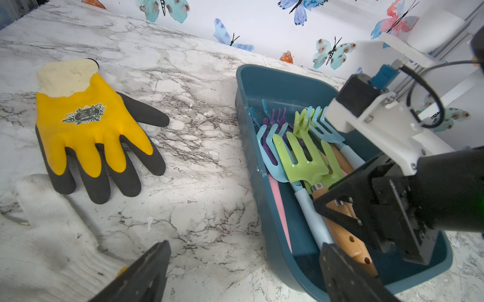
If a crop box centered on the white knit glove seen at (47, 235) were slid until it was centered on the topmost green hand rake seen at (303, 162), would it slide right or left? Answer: right
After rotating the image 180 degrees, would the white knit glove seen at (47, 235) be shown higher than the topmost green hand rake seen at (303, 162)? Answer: yes
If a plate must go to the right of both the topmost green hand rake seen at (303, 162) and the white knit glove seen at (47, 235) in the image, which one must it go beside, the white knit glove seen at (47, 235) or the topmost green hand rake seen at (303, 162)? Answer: the topmost green hand rake
